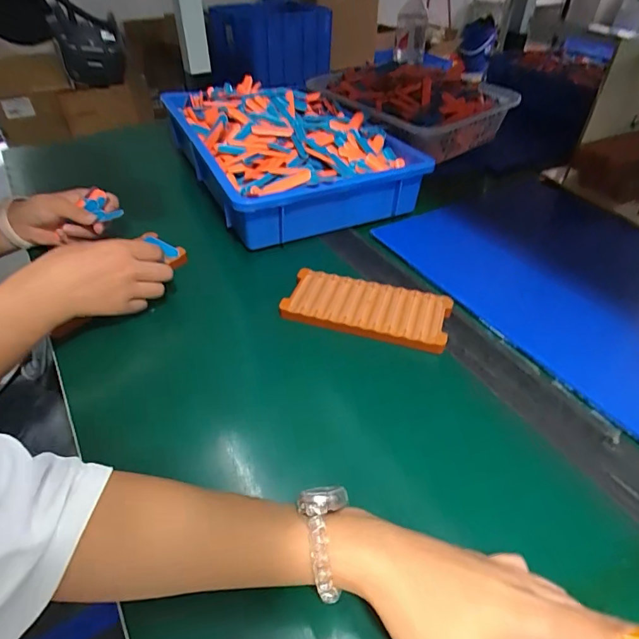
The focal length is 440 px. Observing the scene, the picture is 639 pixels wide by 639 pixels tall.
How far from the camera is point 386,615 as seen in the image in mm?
226

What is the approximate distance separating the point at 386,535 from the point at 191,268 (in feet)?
1.328

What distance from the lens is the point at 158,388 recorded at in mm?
519

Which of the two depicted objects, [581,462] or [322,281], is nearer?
[581,462]

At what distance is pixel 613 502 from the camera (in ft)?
1.094

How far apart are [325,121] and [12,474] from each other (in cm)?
65.6

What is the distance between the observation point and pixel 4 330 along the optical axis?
15.83 inches

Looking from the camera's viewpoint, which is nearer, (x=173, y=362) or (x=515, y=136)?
(x=173, y=362)

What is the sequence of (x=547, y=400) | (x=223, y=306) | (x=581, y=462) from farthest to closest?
1. (x=223, y=306)
2. (x=547, y=400)
3. (x=581, y=462)

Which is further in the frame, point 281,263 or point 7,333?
point 281,263

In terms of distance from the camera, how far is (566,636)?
20.5cm

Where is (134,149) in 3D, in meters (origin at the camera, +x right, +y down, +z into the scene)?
(-0.417, -0.383, 0.987)

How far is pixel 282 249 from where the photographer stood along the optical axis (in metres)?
0.574

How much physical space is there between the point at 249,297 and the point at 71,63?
0.946 ft

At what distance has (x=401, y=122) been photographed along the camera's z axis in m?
0.728

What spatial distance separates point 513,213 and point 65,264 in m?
0.643

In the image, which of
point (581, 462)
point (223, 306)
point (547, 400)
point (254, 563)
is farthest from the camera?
point (223, 306)

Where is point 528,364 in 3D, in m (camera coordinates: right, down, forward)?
(0.206, 0.045, 0.430)

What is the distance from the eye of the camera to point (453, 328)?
457 millimetres

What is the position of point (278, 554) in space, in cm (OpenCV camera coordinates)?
(-2.3, 13.2, 24.6)

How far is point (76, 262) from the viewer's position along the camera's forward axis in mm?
412

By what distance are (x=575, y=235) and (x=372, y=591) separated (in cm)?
63.7

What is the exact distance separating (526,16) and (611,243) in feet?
3.170
